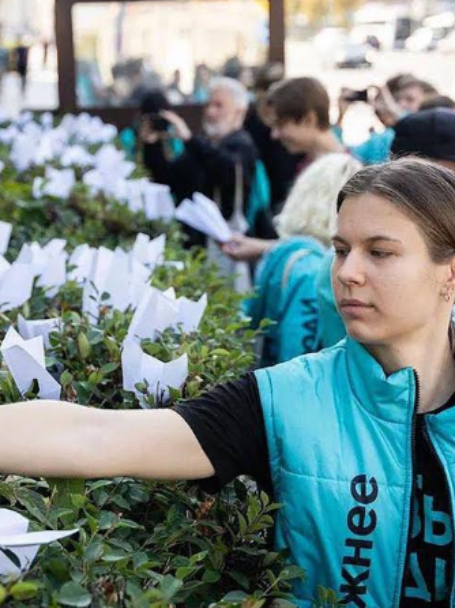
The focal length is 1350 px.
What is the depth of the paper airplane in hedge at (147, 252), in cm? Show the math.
Endpoints: (130, 250), (165, 250)
True size ≈ 11.3 cm
Size in the image = 165 - 130 = 35 px
Distance = focal length × true size / size in the image = 1350 × 11.3 / 35 = 435.9 cm
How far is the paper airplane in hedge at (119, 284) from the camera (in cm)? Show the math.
Endpoints: (95, 249), (95, 321)
True size ≈ 19.2 cm
Size in the image = 321 - 249 = 72 px
Distance = focal length × true size / size in the image = 1350 × 19.2 / 72 = 360.0 cm
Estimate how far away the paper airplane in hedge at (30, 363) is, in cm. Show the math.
Endpoints: (12, 327), (39, 398)
True size ≈ 15.0 cm
Size in the image = √((39 - 12)² + (398 - 327)²) = 76 px
Distance = focal length × true size / size in the image = 1350 × 15.0 / 76 = 266.4 cm
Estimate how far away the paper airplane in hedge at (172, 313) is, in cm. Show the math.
Endpoints: (132, 317), (206, 307)
True size ≈ 17.6 cm
Size in the image = √((206 - 132)² + (317 - 307)²) = 75 px
Distance = focal length × true size / size in the image = 1350 × 17.6 / 75 = 316.8 cm
